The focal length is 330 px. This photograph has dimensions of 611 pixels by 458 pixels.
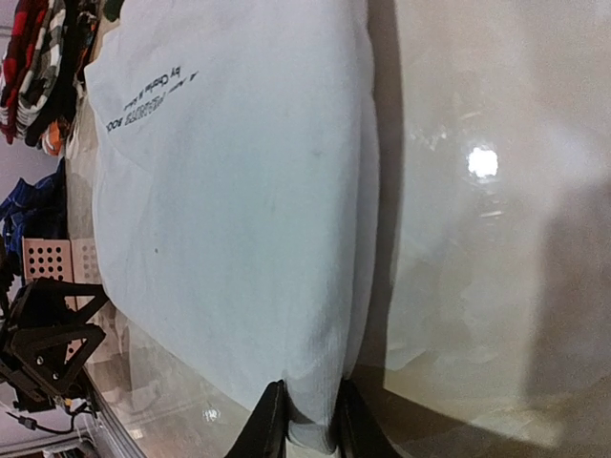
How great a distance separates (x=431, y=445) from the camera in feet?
0.248

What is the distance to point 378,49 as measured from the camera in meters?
0.085

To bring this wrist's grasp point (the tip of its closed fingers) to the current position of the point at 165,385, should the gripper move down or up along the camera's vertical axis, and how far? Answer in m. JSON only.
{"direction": "down", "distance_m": 0.055}

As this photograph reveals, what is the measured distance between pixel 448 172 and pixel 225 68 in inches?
3.98

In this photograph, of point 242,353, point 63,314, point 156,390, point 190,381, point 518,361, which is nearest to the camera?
point 518,361

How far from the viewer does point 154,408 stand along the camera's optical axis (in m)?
0.213

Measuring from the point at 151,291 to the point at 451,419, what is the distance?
17.5 cm

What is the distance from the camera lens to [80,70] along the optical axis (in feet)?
1.254

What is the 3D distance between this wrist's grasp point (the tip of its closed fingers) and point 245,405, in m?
0.051

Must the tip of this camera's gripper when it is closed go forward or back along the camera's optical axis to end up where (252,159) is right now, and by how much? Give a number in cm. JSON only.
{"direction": "forward", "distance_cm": 2.1}

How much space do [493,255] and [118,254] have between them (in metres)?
0.239

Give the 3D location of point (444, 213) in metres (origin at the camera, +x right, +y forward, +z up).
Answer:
(0.034, 0.075, 0.004)

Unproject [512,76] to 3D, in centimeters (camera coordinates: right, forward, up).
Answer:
(4.9, 6.1, 3.6)

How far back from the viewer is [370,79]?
0.083 meters

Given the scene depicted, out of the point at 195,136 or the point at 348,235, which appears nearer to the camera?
the point at 348,235

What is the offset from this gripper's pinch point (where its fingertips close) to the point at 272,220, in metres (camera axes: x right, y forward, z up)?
(-0.013, 0.014, 0.055)

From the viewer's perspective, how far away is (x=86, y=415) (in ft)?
1.878

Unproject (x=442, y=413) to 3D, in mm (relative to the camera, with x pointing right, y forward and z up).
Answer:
(37, 74, -51)

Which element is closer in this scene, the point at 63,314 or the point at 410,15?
the point at 410,15

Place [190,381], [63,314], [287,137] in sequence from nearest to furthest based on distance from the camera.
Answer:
[287,137], [190,381], [63,314]

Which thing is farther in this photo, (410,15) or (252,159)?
(252,159)

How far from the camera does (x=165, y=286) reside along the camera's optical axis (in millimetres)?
168

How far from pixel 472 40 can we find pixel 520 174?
0.037 meters

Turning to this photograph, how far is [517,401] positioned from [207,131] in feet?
0.482

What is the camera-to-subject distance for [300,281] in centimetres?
9.1

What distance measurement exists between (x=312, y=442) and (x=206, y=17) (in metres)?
0.184

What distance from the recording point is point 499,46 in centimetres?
6.2
